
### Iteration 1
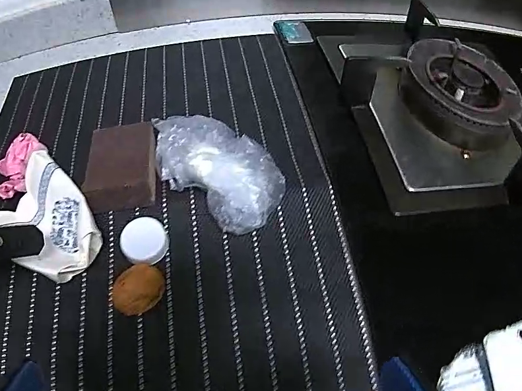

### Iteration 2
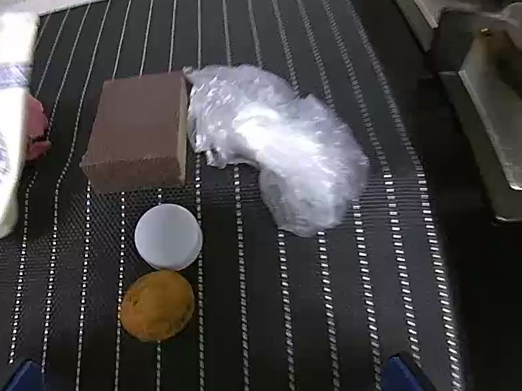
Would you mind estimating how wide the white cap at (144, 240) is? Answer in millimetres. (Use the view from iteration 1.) 34 mm
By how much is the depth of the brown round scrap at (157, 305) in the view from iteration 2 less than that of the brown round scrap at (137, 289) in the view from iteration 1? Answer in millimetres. 75 mm
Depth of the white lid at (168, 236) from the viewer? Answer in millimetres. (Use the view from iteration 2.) 193 mm
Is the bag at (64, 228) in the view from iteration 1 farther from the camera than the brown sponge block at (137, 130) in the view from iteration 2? yes
